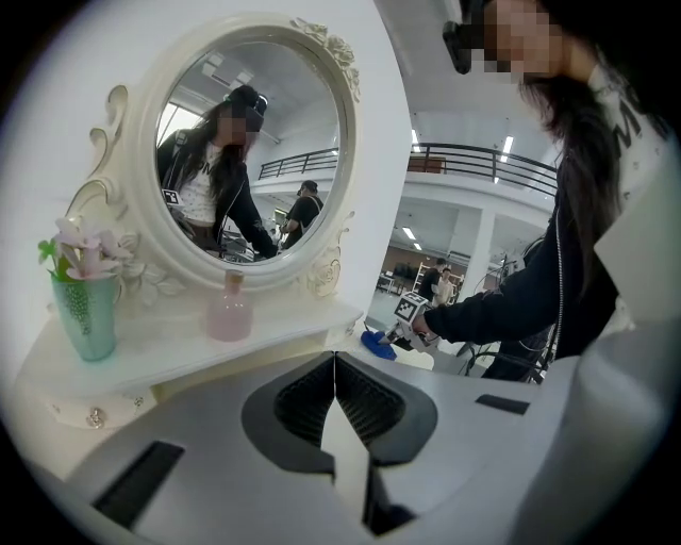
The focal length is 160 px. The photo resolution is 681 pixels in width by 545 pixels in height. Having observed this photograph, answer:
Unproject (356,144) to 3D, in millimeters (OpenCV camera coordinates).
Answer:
(61, -394, 414)

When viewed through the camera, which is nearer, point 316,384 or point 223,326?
point 316,384

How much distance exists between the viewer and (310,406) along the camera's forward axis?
0.075 m

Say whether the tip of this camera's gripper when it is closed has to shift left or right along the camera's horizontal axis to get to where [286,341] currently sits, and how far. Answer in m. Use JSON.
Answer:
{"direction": "left", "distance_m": 0.105}

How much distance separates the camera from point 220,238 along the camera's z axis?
25.4 cm

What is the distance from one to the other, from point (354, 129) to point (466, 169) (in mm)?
3311

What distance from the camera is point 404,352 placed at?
20.54 inches

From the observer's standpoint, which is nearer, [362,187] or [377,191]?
[362,187]

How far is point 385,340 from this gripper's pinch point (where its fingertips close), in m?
0.416

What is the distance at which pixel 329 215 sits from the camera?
45.8 centimetres

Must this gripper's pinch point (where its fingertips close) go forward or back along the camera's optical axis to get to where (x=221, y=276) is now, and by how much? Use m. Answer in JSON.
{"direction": "forward", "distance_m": 0.131}

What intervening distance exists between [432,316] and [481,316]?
0.409 ft

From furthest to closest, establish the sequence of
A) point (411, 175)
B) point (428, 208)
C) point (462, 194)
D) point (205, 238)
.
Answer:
point (428, 208) > point (411, 175) > point (462, 194) > point (205, 238)

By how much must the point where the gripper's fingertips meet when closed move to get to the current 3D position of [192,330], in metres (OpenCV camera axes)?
(-0.239, 0.039, 0.086)

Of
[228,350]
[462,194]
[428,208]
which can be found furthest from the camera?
[428,208]

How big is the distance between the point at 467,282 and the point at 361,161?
2.577m

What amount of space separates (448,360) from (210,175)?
3191 mm

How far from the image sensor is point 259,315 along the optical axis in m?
0.325

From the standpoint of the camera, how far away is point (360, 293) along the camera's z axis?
0.847m

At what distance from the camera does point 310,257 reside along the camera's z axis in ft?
1.396

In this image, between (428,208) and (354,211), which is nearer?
(354,211)

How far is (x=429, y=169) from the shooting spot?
2.544 meters

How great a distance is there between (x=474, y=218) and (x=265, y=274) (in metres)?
3.595

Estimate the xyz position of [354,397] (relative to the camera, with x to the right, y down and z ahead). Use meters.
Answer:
(0.010, 0.073, 0.080)

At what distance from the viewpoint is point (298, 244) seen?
0.421 m

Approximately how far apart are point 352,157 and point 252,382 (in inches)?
21.87

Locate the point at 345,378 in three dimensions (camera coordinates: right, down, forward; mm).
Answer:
(5, 66, 89)
